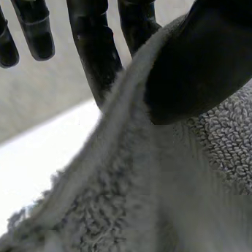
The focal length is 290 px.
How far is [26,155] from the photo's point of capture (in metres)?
0.51

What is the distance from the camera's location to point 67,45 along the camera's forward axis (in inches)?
25.74

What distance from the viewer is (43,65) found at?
0.64 meters

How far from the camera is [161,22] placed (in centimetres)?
75.9

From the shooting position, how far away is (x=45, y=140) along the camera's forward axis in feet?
1.82

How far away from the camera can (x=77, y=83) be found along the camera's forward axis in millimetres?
683

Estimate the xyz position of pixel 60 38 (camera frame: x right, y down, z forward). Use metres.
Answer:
(-0.144, -0.194, 0.645)

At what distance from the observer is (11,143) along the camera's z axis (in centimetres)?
60.8

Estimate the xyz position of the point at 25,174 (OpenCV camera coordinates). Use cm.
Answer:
(-15.8, 7.6, 44.9)

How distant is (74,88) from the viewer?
0.68 metres

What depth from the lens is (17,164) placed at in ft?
1.63

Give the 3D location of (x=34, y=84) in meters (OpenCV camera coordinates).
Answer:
(-0.203, -0.091, 0.636)
